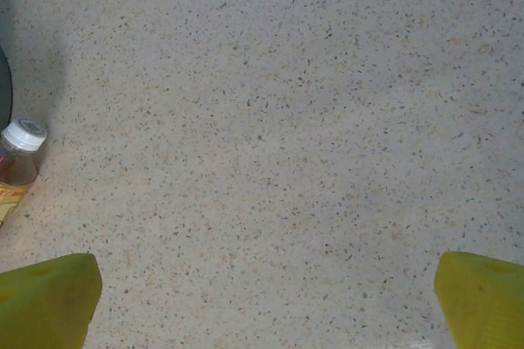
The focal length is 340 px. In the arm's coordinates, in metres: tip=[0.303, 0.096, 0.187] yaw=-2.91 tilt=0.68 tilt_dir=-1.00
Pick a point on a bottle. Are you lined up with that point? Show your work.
Bottle: pixel (9, 164)
Going straight down, the gripper lands at: (326, 226)
Gap right in the picture: about -0.277 m
Gap up in the picture: about 0.054 m
Picture right, in the arm's axes = (cos(yaw), sin(yaw)) = (cos(-2.91), sin(-2.91)) = (-0.973, -0.230)
Picture up, in the arm's axes = (-sin(yaw), cos(yaw)) = (0.230, -0.973)
Move = gap right * picture right + gap up * picture up = -0.277 * (-0.973, -0.230) + 0.054 * (0.230, -0.973) = (0.282, 0.011) m
New position = tip + move = (0.303, 0.096) + (0.282, 0.011) = (0.585, 0.107) m
Distance to move = sqrt(0.282^2 + 0.011^2) = 0.282 m
Lined up (within 0.02 m)? 0.282 >= 0.02, so no
